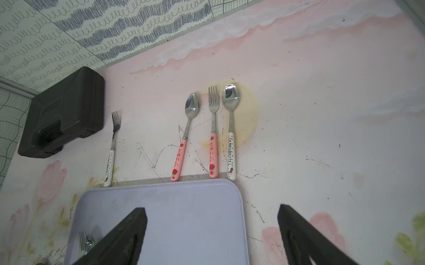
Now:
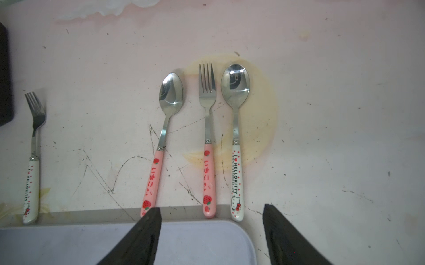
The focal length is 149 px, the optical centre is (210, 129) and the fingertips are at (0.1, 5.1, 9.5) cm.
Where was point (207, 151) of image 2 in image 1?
[212, 136]
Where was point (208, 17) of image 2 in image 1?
[215, 60]
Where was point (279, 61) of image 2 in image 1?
[259, 80]
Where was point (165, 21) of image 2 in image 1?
[190, 65]
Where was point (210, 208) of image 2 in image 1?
[213, 172]
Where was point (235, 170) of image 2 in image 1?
[230, 147]
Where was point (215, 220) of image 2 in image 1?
[216, 178]
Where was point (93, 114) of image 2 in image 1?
[146, 122]
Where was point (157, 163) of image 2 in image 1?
[182, 147]
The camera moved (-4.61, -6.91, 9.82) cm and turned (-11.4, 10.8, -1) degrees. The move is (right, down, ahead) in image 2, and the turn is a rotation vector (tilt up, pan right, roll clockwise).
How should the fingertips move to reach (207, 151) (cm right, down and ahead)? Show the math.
Same point in image 1: (212, 136)
Lens distortion: small
Corrected for the turn = (212, 136) rotated by (11.4, -10.8, 1) degrees = (184, 106)
Disparity in y = 106 - 151 = -45 px
Pixels from centre = 106 - 129 = -23 px
Depth = (focal length * move down - pixels from centre * move ahead) / disparity = (149 * (-6.91) - (-23) * 9.82) / (-45) = (-1029.59 - (-225.86)) / (-45) = -803.73 / (-45) = 17.9 cm
Right of the camera: about -0.4 cm
Down from the camera: about 2.4 cm
Offset = (right, down, depth) - fingertips = (-0.4, 2.4, 17.9) - (0.1, 5.1, 9.5) = (-0.5, -2.7, 8.4) cm
Is that point where the fingertips would close? no
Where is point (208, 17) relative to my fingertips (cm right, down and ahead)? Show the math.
Same point in image 1: (215, 60)
Lens distortion: small
Corrected for the turn = (215, 60) rotated by (11.4, -10.8, 1) degrees = (187, 18)
Disparity in x = 187 - 208 = -21 px
Pixels from centre = 187 - 210 = -23 px
Depth = (focal length * move right - pixels from centre * move ahead) / disparity = (149 * (-4.61) - (-23) * 9.82) / (-21) = (-686.89 - (-225.86)) / (-21) = -461.03 / (-21) = 22.0 cm
Right of the camera: about -0.4 cm
Down from the camera: about -15.5 cm
Offset = (right, down, depth) - fingertips = (-0.4, -15.5, 22.0) - (0.1, 5.1, 9.5) = (-0.5, -20.6, 12.5) cm
Is that point where the fingertips would close? no
